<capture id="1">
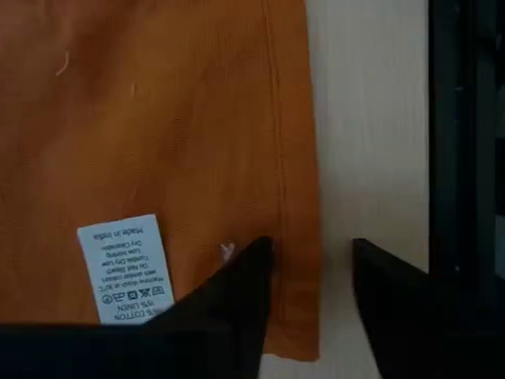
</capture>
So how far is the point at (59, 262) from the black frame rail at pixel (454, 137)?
12.8 cm.
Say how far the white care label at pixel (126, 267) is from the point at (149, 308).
1.4 cm.
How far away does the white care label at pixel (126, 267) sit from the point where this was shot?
10.6 cm.
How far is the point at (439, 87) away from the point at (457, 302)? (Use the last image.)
6.7 cm.
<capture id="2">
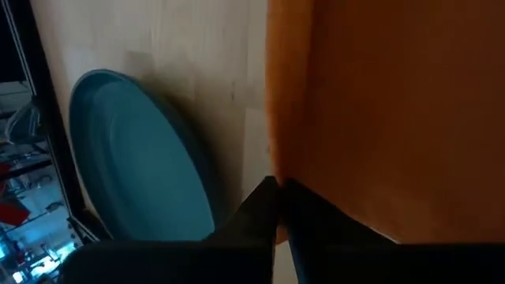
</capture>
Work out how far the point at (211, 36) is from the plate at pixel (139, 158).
13.6 cm.
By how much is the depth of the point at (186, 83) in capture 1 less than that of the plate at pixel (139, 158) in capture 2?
13.1 cm.
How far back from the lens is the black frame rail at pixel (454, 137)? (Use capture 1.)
10.0 cm.
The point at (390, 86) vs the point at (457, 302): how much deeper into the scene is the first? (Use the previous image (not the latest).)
4.0 cm.
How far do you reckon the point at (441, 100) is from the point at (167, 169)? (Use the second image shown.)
18.7 cm.
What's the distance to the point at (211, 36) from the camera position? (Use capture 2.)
15.1 cm.
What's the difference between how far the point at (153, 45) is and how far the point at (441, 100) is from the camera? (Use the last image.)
9.0 cm.
